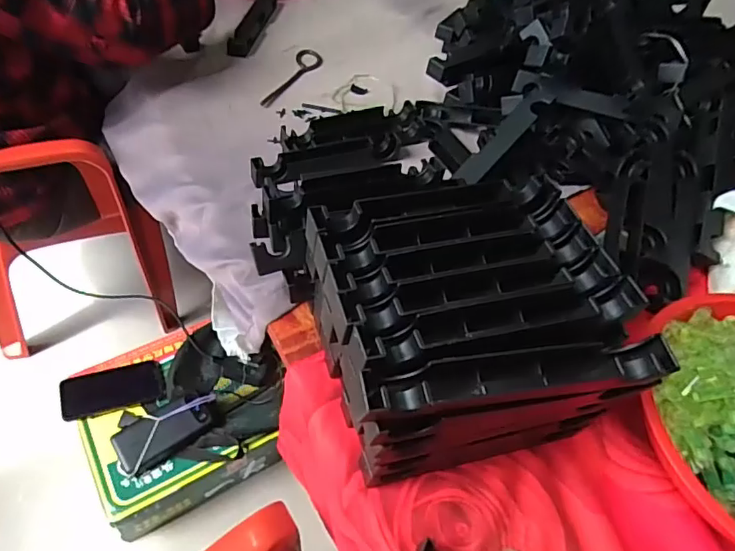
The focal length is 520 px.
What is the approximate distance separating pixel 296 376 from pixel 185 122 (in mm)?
409

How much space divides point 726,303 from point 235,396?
699 mm

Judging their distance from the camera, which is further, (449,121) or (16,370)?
(16,370)

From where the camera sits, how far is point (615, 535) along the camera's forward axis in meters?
0.451

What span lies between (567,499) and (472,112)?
50.9 cm

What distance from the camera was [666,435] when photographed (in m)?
0.435

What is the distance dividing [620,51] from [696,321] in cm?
36.4

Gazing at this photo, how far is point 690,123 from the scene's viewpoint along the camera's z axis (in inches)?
27.49

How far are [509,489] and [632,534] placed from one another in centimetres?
9.5

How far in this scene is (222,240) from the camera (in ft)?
1.896

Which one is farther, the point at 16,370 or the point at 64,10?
the point at 16,370

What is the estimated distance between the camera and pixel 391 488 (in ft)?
1.444

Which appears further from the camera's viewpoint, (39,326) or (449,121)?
(39,326)

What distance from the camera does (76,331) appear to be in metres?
1.083

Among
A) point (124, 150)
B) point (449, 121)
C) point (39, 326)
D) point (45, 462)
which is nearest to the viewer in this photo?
point (124, 150)

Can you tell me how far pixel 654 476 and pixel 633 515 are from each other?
1.48 inches

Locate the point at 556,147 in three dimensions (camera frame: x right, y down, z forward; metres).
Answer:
(0.237, -0.166, 0.713)

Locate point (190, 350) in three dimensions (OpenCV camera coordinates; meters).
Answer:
(-0.335, 0.140, 0.942)

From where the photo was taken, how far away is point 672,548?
44.6 centimetres

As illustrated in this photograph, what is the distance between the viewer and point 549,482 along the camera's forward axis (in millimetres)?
472

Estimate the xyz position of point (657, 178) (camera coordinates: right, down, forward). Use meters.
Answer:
(0.317, -0.110, 0.635)

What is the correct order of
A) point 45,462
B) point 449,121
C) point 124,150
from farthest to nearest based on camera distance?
point 45,462, point 449,121, point 124,150

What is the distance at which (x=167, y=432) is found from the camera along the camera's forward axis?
83.2cm
